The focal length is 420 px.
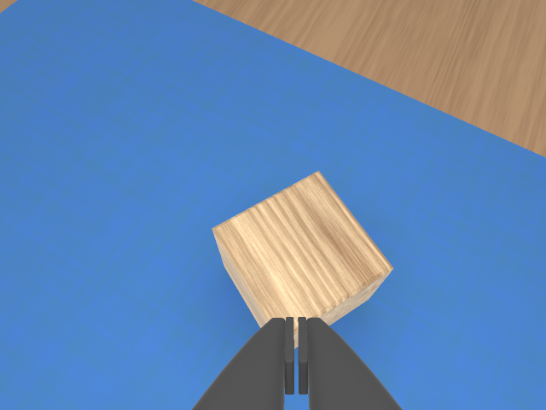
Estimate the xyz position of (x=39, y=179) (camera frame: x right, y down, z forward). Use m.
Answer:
(-0.115, -0.012, 0.213)

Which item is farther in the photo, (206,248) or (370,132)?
(370,132)

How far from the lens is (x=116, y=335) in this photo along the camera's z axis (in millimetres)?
180

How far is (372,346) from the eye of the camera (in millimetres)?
177

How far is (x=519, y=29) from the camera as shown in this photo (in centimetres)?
26.3

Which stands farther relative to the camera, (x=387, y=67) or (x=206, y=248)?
(x=387, y=67)

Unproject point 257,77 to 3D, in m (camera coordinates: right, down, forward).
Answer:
(-0.009, -0.073, 0.243)

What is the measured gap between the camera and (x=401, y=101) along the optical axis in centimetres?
23.6

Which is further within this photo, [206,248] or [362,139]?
[362,139]

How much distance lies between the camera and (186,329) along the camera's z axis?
18.1 cm

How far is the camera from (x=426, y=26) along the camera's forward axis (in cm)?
26.3

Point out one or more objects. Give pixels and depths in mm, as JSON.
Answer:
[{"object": "block", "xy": [301, 255], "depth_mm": 146}]

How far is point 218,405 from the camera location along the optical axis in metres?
0.082

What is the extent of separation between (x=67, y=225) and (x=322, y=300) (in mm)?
130

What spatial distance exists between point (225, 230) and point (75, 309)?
0.084 m

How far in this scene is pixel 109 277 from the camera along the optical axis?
0.627ft

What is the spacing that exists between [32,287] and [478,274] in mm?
199

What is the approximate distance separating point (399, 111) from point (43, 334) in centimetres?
20.4
